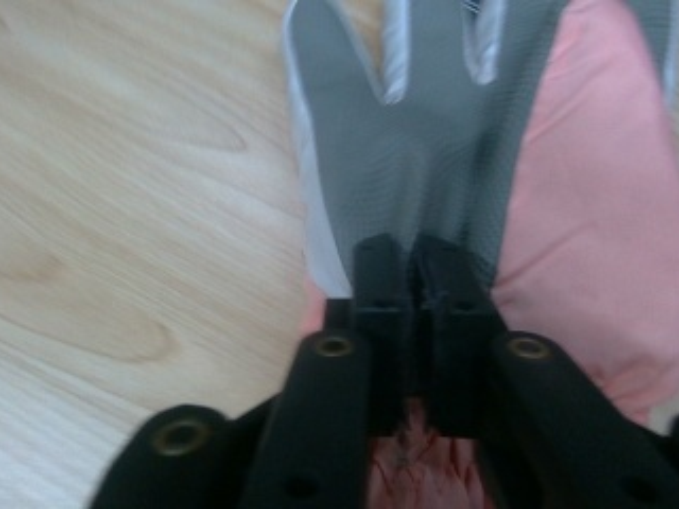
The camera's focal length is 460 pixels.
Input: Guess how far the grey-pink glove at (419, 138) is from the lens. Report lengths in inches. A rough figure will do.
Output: The camera is 5 inches from the grey-pink glove at (419, 138).
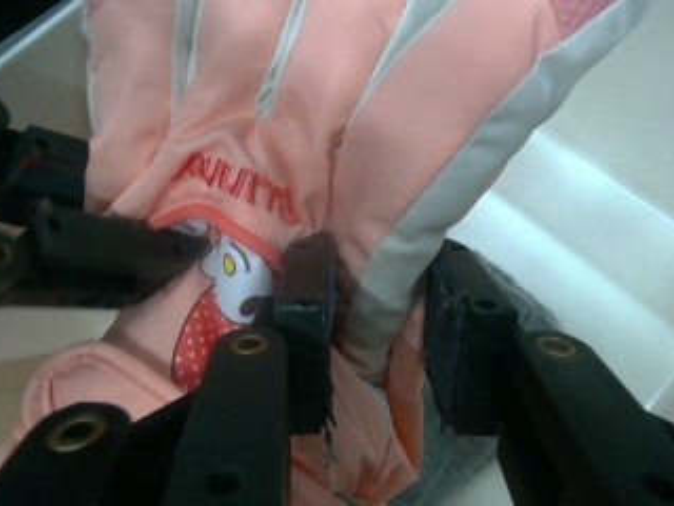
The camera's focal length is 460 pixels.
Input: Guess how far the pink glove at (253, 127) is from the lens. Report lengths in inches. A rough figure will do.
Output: The camera is 3 inches from the pink glove at (253, 127).
